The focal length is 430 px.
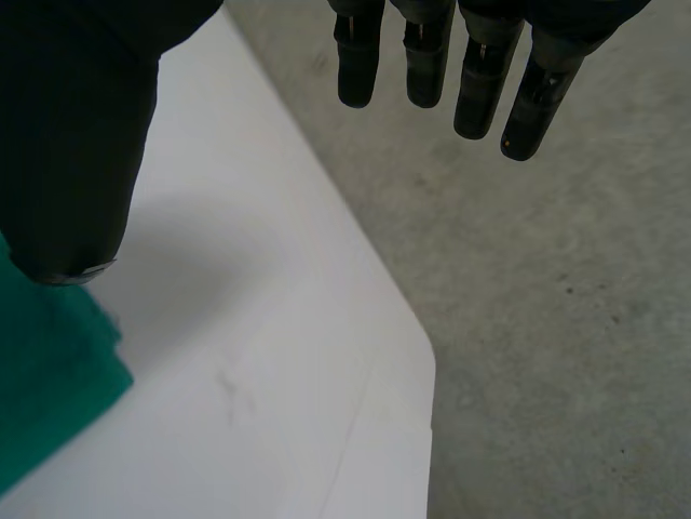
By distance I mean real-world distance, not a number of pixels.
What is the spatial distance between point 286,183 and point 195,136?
0.132 meters

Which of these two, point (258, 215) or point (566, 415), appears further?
point (566, 415)

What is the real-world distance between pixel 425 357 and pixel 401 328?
0.214 ft

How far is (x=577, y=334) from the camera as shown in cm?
59.5

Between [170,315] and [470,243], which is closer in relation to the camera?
[170,315]

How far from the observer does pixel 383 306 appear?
0.551 meters

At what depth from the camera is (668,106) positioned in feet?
1.563

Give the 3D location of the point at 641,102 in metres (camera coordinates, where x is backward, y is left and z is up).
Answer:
(-0.481, -0.343, 0.176)

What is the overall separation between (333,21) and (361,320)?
1.229 ft

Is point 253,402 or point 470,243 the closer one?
point 253,402

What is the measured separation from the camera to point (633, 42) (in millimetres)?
464

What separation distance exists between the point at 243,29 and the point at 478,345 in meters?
0.557

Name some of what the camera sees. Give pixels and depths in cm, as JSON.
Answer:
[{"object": "grey floor", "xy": [540, 325], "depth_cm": 60.4}]

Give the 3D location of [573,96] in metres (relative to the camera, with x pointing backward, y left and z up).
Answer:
(-0.496, -0.273, 0.187)

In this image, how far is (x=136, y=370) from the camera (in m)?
0.217

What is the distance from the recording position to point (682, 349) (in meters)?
0.566

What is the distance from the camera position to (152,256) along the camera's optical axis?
259 millimetres

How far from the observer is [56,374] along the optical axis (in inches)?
7.25
